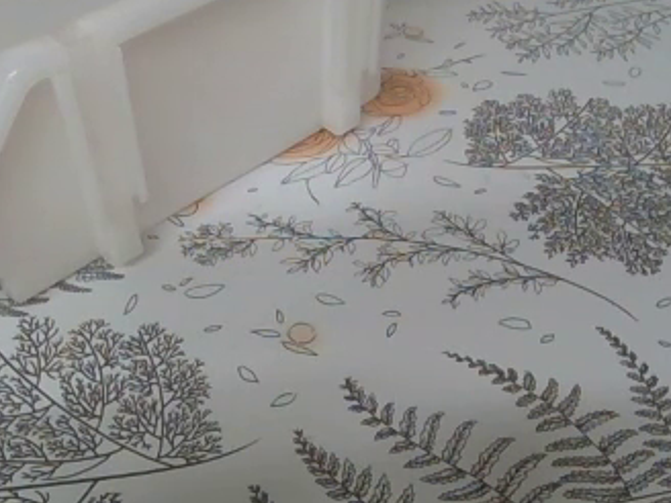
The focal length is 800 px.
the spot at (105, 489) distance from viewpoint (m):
0.186
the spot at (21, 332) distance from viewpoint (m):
0.217
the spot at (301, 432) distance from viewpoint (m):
0.199
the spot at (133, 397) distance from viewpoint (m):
0.204
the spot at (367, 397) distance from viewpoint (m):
0.206
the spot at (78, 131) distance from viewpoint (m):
0.190
